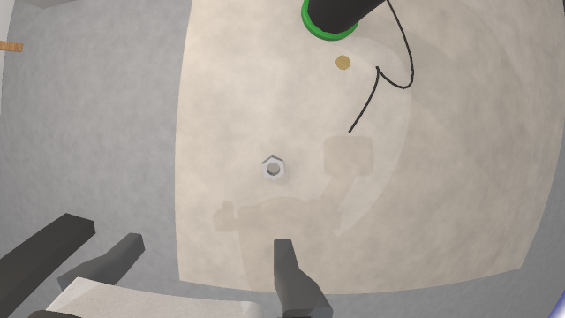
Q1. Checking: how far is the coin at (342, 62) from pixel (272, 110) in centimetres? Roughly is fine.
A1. 13 cm.

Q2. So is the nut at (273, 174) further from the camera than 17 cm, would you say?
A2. Yep.

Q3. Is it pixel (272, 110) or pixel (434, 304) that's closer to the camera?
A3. Pixel (272, 110).

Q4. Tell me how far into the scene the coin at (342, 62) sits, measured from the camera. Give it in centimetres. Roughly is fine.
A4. 37 cm.

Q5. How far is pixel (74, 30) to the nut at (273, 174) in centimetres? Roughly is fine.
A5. 134 cm.

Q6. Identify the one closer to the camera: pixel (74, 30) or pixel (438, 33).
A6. Pixel (438, 33).

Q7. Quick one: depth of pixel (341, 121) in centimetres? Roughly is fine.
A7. 39 cm.

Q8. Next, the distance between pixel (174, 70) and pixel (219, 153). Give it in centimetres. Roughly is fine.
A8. 78 cm.

